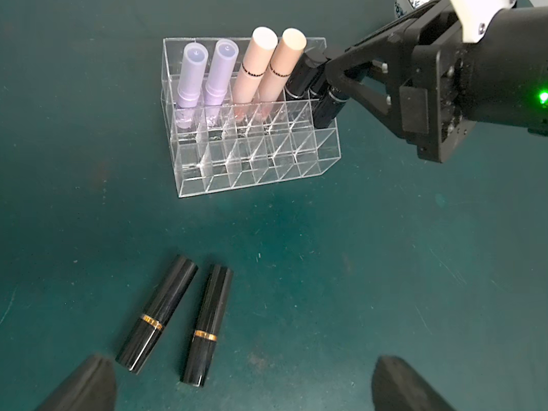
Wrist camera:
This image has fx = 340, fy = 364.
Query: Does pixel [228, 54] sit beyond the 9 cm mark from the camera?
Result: Yes.
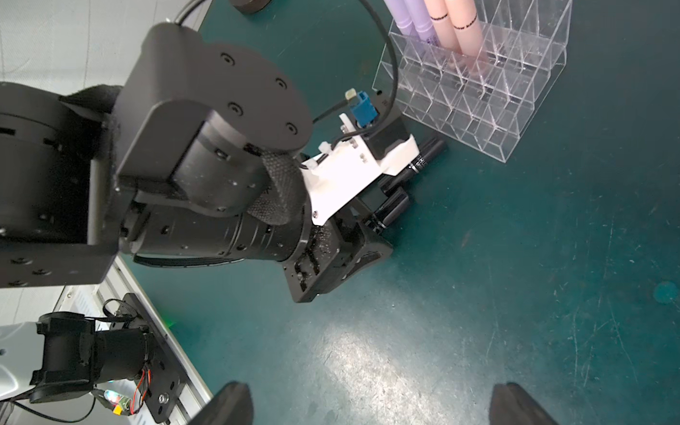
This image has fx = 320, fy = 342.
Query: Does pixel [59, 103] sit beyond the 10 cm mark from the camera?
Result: Yes.
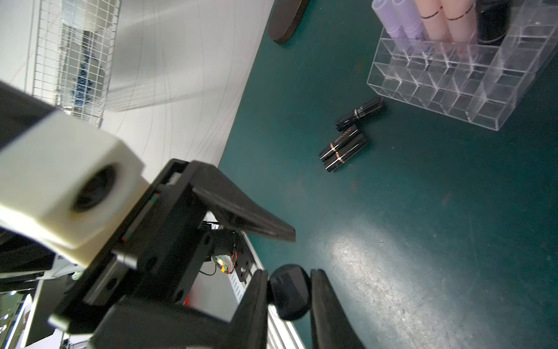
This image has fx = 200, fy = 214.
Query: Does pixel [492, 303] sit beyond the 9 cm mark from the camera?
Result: Yes.
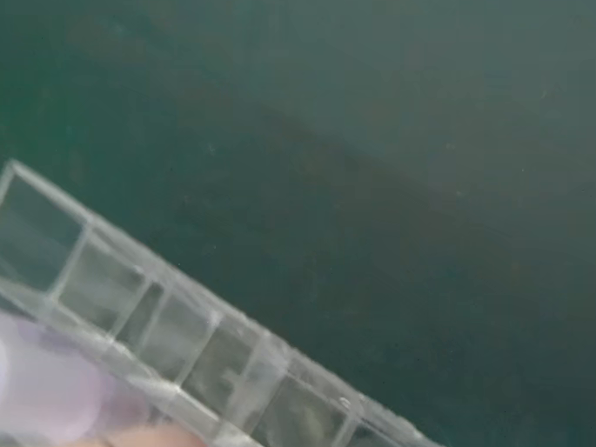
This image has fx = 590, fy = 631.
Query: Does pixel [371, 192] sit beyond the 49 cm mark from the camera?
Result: No.
